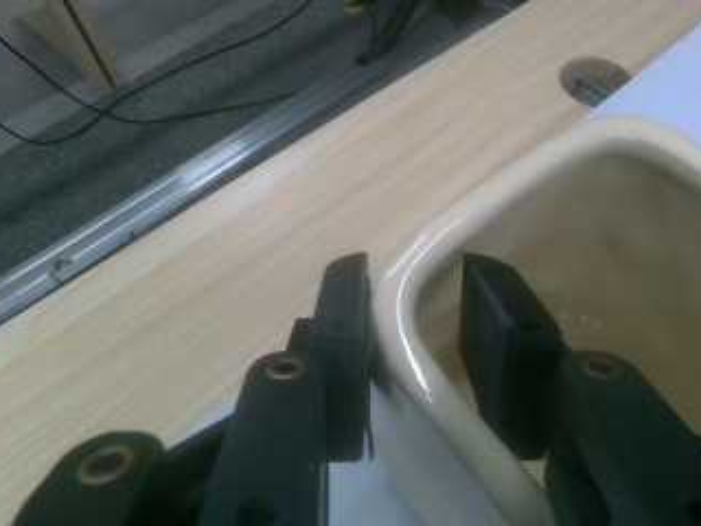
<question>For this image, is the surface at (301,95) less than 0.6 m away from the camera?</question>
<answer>No.</answer>
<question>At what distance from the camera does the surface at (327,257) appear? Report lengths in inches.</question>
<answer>Roughly 9.3 in.</answer>
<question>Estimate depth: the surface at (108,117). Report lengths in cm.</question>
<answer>Roughly 121.6 cm.</answer>
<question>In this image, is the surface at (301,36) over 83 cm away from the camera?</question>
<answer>Yes.</answer>
